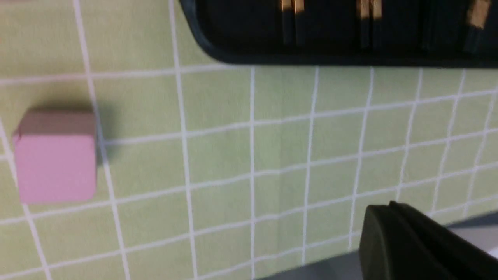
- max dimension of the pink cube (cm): 5.3
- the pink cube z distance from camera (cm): 18.4
